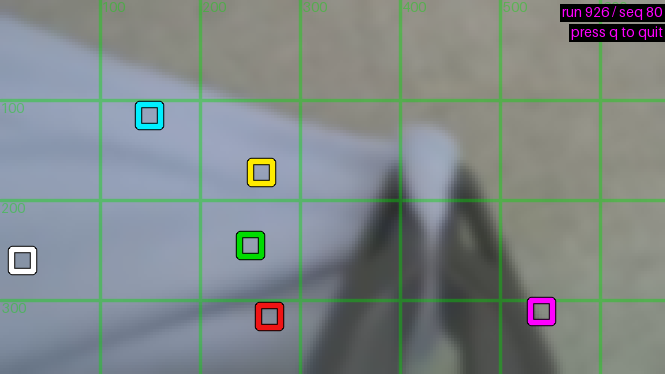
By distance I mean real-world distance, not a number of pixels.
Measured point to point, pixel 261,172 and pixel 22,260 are five centimetres apart.
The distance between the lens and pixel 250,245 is eleven centimetres.
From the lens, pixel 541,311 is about eleven centimetres away.
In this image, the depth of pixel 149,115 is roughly twelve centimetres.
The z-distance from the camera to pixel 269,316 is twelve centimetres.
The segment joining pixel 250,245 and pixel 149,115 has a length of three centimetres.
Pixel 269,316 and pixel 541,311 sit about five centimetres from each other.
